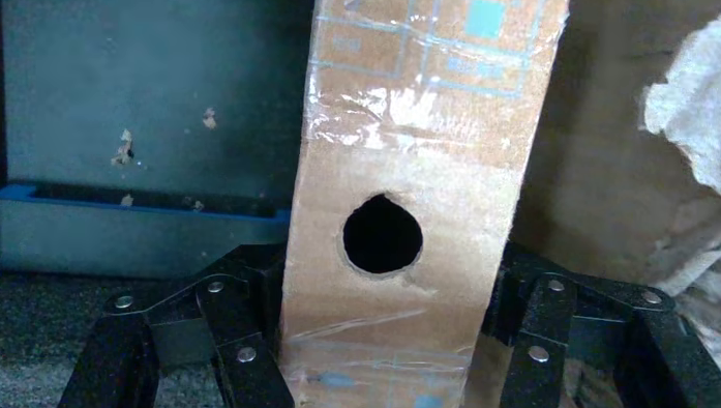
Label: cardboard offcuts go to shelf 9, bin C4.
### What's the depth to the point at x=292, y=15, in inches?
approx. 9.7 inches

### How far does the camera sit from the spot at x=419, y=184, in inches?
approx. 4.2 inches

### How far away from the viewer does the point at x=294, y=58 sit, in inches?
approx. 10.0 inches

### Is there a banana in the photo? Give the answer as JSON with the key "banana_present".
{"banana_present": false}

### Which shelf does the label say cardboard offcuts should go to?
The label says they should go to shelf 9.

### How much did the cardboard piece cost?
Can't tell from the photo.

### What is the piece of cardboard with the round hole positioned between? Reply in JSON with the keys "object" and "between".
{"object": "piece of cardboard with a round hole", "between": "the two black gripper fingers"}

